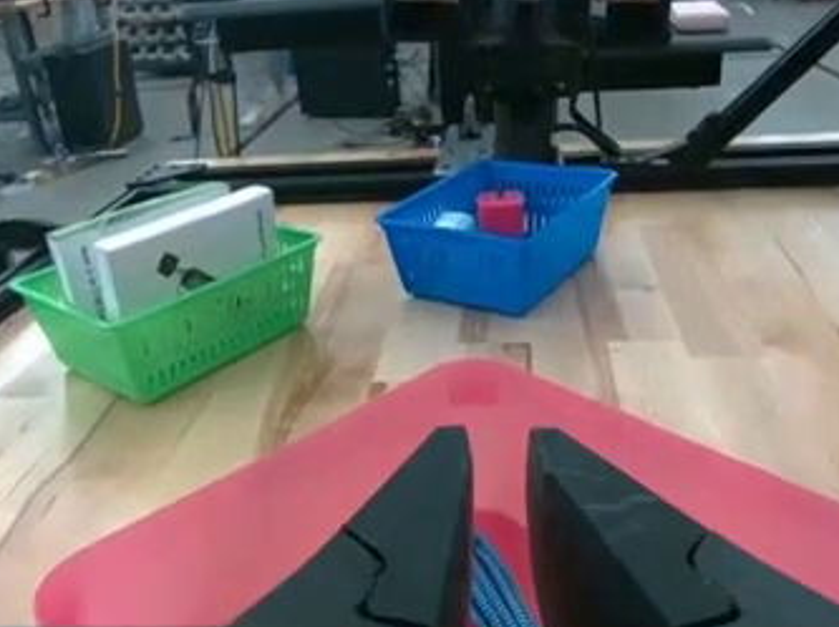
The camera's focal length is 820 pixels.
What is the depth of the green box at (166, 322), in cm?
47.3
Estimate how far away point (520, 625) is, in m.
0.247
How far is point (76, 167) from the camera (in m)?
3.157
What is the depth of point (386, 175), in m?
0.714
